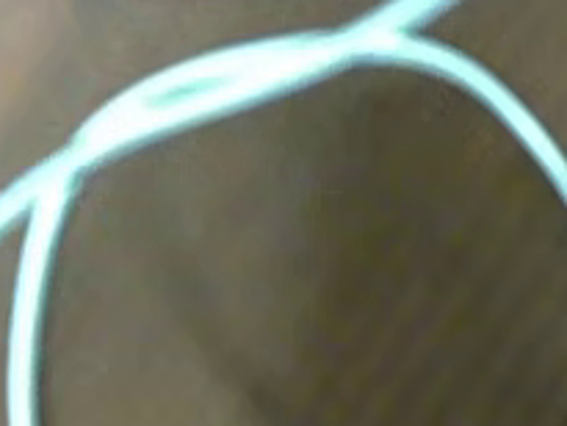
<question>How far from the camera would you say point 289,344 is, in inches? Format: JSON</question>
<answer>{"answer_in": 5.2}</answer>
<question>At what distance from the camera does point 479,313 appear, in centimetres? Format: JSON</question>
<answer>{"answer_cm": 12.0}</answer>
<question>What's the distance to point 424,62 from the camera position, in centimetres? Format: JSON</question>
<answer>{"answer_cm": 13.3}</answer>
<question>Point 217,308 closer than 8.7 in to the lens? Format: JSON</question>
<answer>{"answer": true}</answer>
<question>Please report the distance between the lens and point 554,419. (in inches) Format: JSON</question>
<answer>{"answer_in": 4.4}</answer>
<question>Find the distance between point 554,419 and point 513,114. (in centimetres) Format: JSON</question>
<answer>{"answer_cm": 4.3}</answer>
